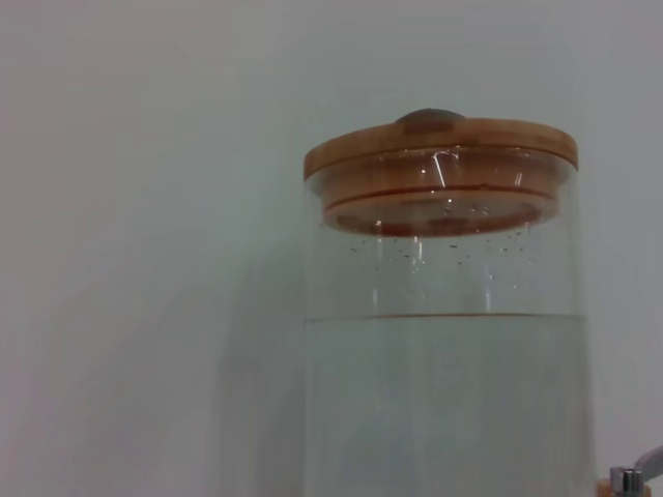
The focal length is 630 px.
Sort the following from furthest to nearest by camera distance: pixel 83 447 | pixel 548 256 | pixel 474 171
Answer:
pixel 548 256 → pixel 83 447 → pixel 474 171

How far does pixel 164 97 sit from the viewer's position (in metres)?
0.449

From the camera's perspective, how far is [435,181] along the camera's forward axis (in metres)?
0.297

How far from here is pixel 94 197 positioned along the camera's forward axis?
0.431 m

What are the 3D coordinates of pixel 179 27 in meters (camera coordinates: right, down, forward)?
(-0.104, -0.161, 0.457)

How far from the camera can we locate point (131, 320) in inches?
16.79

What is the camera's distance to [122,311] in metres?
0.426

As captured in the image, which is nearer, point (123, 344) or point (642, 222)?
point (123, 344)

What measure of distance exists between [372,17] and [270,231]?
0.613ft

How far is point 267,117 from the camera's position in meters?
0.464

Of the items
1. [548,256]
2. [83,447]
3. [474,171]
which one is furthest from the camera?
[548,256]

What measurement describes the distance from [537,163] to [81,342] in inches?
11.94

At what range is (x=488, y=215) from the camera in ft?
1.027

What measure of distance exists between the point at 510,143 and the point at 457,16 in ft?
0.837

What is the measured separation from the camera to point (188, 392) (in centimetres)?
42.9

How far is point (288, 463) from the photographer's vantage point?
440 millimetres

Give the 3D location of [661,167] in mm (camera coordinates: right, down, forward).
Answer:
(290, -73, 549)

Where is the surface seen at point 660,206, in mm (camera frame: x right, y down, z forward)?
(294, -39, 558)

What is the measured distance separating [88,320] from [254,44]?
23.0 cm

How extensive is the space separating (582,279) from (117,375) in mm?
378

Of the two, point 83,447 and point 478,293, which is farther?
point 83,447

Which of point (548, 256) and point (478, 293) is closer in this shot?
point (478, 293)

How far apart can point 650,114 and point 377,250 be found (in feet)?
1.152
